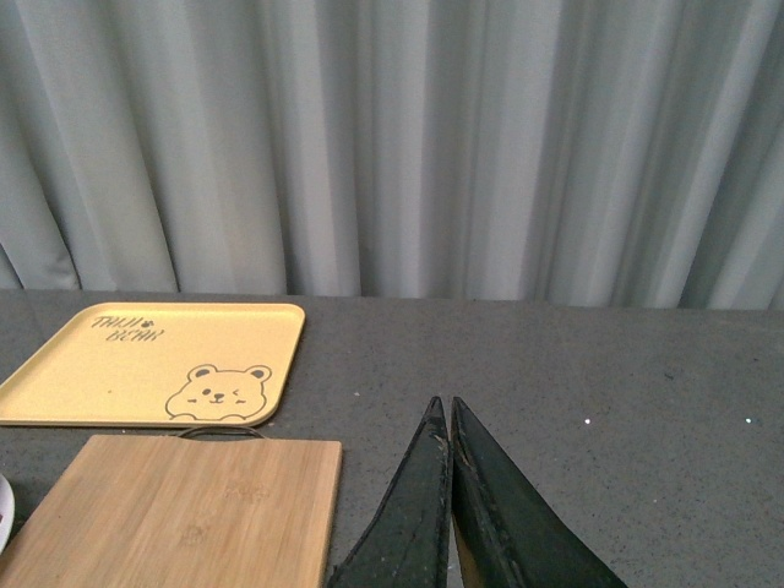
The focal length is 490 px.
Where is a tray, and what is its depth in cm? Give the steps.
Pixel: (129, 364)
Edge pixels: (25, 363), (288, 366)
Size in the image = √((288 − 25)² + (366 − 363)²) = 263 px
Physical size ≈ 31.3 cm
Distance from the camera = focal length × physical size ÷ size in the image = 490 × 31.3 ÷ 263 = 58.3 cm
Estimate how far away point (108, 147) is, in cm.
60.6
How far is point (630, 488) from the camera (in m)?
0.422
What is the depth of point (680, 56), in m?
0.563
